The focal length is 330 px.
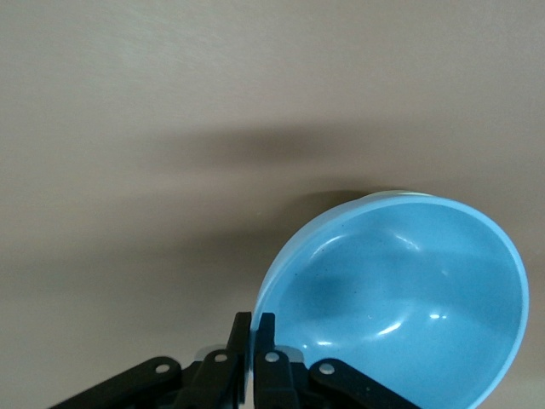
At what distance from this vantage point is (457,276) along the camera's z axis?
183mm

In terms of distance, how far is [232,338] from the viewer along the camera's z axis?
13.5 cm

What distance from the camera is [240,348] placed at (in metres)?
0.129

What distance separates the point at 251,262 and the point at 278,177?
0.279 feet

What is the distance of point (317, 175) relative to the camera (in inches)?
11.38

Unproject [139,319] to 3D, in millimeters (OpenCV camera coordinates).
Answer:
(-131, 107, 316)

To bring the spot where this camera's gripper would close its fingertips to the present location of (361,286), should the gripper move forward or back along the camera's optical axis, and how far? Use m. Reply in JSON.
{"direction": "forward", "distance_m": 0.035}

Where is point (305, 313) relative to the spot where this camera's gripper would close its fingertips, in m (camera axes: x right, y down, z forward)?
(0.028, -0.001, 0.028)

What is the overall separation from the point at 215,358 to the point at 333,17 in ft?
0.807

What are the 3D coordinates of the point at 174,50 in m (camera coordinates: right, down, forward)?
(-0.074, -0.117, 0.243)

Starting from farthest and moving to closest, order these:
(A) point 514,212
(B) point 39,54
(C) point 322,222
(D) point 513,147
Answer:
(A) point 514,212
(D) point 513,147
(B) point 39,54
(C) point 322,222

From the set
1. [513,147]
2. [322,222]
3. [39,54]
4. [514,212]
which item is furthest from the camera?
[514,212]

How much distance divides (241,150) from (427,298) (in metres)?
0.175

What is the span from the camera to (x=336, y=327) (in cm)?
19.9

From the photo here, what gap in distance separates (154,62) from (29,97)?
3.76 inches

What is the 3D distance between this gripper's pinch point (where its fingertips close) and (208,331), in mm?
186

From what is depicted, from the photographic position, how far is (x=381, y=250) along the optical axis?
19.4cm

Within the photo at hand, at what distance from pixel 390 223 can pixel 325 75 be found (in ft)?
0.462

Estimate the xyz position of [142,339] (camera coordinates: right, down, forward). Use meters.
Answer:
(-0.131, 0.130, 0.325)

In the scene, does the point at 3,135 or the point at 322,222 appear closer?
the point at 322,222

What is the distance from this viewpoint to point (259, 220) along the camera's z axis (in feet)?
0.974

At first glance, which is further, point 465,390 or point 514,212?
point 514,212

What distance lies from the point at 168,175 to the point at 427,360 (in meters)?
0.226

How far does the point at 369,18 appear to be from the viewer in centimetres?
25.1

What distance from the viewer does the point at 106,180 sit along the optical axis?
0.880ft

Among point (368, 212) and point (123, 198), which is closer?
point (368, 212)

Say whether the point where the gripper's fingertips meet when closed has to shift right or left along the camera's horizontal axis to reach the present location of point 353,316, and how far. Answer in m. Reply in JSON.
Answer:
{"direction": "right", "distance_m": 0.058}
